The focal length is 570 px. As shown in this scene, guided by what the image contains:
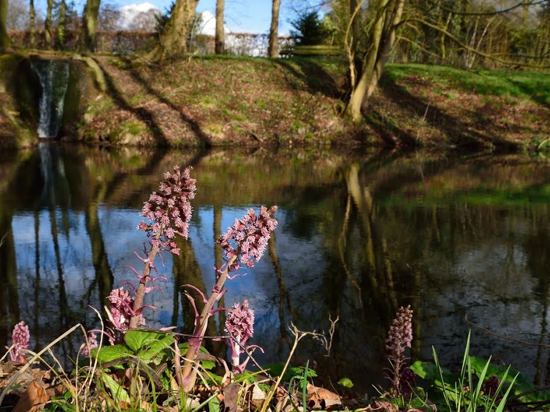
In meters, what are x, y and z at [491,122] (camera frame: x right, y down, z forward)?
(9.26, -3.57, 24.28)

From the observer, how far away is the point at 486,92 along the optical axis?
26.4 meters

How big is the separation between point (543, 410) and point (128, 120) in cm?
2095

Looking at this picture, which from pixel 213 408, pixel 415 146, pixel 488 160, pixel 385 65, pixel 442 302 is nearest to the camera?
pixel 213 408

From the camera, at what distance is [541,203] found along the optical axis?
10.7 m

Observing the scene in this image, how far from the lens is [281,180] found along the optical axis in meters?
13.0

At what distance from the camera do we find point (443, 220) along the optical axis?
9.13 m

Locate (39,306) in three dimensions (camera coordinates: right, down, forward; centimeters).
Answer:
(-206, 89, 502)

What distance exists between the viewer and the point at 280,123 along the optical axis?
23.3 m

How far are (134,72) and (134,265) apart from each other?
2050 centimetres

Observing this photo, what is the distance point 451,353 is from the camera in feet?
14.3

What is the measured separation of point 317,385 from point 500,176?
475 inches

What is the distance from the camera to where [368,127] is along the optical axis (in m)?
23.2

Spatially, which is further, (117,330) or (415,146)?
(415,146)

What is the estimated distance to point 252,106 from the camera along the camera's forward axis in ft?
78.8

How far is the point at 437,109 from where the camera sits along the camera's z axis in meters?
24.9

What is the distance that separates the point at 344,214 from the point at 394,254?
2338 millimetres

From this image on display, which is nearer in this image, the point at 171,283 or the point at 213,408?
the point at 213,408

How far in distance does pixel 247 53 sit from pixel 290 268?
117ft

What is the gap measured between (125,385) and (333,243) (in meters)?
5.63

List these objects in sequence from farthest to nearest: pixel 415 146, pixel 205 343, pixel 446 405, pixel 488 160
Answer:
1. pixel 415 146
2. pixel 488 160
3. pixel 205 343
4. pixel 446 405

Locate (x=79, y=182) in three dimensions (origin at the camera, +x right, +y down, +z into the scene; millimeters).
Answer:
(-4130, -493, 12054)

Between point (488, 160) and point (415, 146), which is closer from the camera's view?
point (488, 160)
